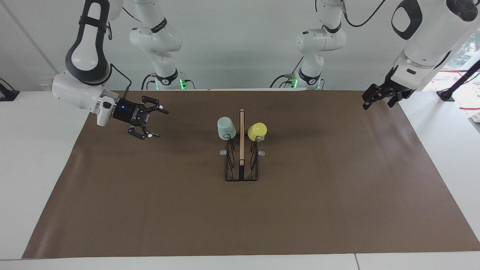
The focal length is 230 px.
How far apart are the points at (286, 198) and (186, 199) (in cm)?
39.0
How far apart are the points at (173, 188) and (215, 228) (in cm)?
23.5
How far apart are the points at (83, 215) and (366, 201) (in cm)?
107.4
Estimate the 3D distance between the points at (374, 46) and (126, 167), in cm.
189.8
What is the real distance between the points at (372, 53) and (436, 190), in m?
1.27
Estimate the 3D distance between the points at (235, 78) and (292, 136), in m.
1.06
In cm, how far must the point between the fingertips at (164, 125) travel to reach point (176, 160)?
21.2
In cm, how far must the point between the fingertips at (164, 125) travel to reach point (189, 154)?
21.9
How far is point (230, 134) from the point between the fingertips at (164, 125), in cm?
25.7
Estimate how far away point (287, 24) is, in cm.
160.5
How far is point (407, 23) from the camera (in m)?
0.57
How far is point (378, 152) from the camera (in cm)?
103.7
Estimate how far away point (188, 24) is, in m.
1.57
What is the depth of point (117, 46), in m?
1.68
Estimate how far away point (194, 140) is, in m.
1.05
